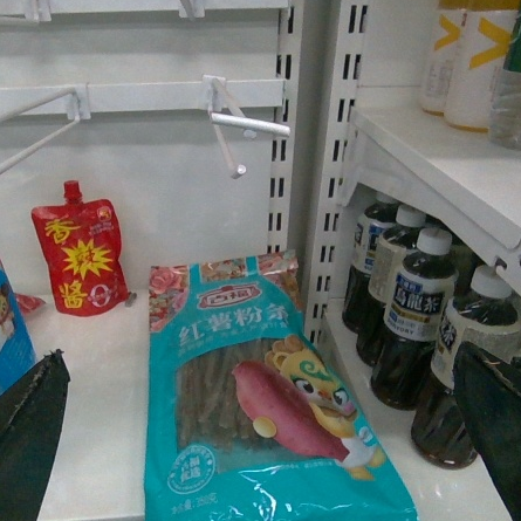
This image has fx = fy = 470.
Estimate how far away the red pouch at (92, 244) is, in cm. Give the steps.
Real span ≈ 9.3 cm
Edge pixels: (45, 257), (119, 237)
Apparent span = √((119 − 45)² + (257 − 237)²) = 77 px
Distance from the camera = focal length × real span / apparent span = 470 × 9.3 / 77 = 56.8 cm
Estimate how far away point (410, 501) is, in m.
0.34
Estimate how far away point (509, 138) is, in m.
0.40
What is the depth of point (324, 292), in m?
0.70
